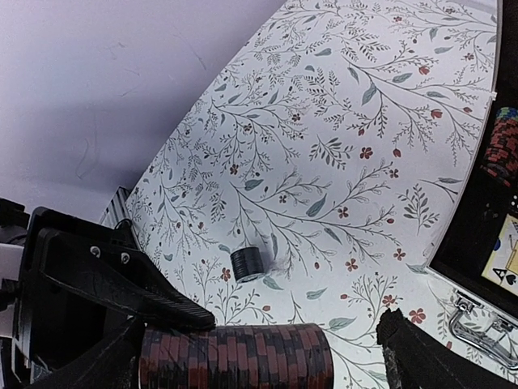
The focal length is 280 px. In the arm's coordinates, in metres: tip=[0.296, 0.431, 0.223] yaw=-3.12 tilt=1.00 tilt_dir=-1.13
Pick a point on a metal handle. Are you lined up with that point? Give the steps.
Metal handle: pixel (479, 344)
Spot straight below the gripper: (264, 334)
Error right in the image ~ 0.109 m
Error up in the image ~ -0.052 m
Image right, in the arm's axes = (cos(yaw), sin(yaw)) = (cos(-3.12), sin(-3.12)) = (-1.000, -0.022)
Image up, in the arm's axes = (-sin(yaw), cos(yaw)) = (0.022, -1.000)
Move = error right * image right + error up * image up = 0.109 * (-1.000, -0.022) + (-0.052) * (0.022, -1.000) = (-0.110, 0.050) m
Target = tip + move = (0.296, 0.431) + (-0.110, 0.050) = (0.186, 0.481) m
Length of the move = sqrt((-0.110)**2 + 0.050**2) = 0.121 m
Lined up (within 0.02 m)? 0.121 >= 0.02, so no
